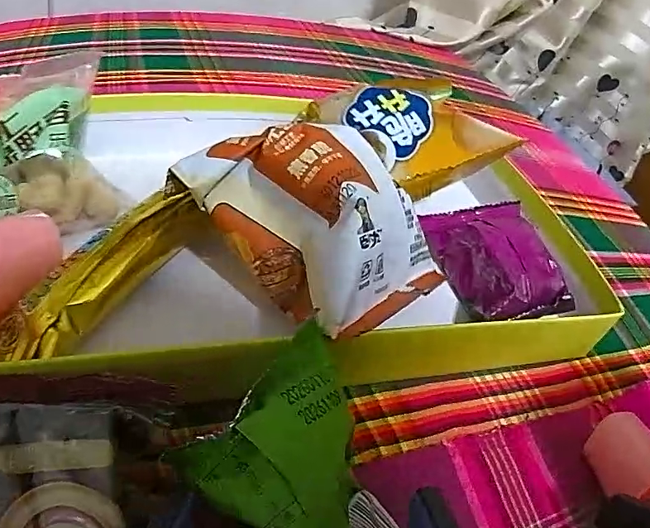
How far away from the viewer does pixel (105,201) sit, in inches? Looks like 7.3 in.
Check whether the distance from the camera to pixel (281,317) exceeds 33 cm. No
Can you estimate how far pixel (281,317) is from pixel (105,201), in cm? roughly 8.3 cm
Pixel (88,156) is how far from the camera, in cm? Pixel (88,156) sits about 23.0 cm away.
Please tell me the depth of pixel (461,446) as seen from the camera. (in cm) Roughly 16.6 cm from the viewpoint.
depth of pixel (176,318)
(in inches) It's about 6.7 in away.
